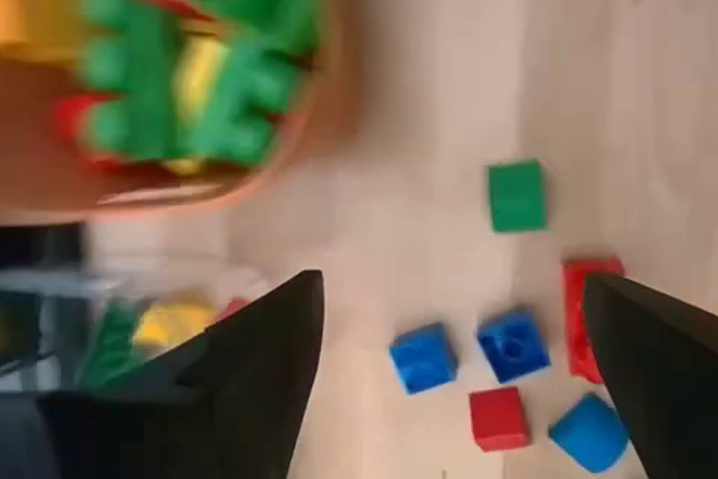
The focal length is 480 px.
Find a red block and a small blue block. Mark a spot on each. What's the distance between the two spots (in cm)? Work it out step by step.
Red block: pixel (500, 424), depth ~ 28.2 cm
Small blue block: pixel (510, 336), depth ~ 27.3 cm
Gap across the image ~ 5.4 cm
Depth gap = 28.2 - 27.3 = 0.9 cm
Distance = sqrt(gap across the image**2 + depth gap**2) = sqrt(5.4**2 + 0.9**2) = 5.5 cm
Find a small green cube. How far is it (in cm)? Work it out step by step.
Position in the image: (516, 180)
Edge pixels: (513, 164), (521, 231)
Size in pixels = sqrt((521 - 513)**2 + (231 - 164)**2) = 67 px
True size ~ 3.8 cm
Distance from the camera = focal length * true size / size in pixels = 480 * 3.8 / 67 = 27.2 cm
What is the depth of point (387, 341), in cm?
30.8
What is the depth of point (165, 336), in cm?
31.5
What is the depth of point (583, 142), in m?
0.27
